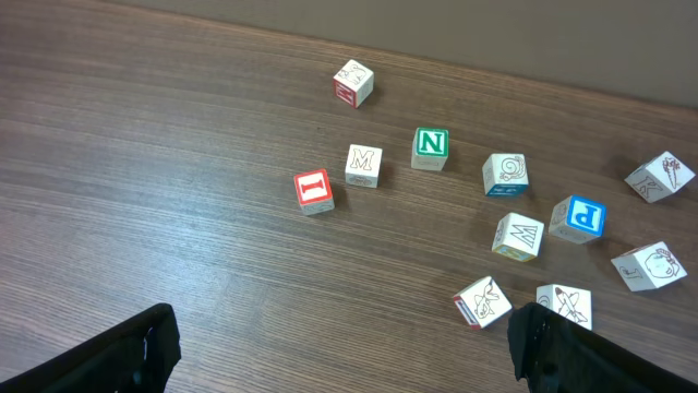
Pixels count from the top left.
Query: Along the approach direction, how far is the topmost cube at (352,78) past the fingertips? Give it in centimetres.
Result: Around 30.6 cm forward.
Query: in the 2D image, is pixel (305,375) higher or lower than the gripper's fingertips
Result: In the 2D image, pixel (305,375) appears lower than the gripper's fingertips.
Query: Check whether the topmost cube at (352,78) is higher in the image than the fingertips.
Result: Yes.
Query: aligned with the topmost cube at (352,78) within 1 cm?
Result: No
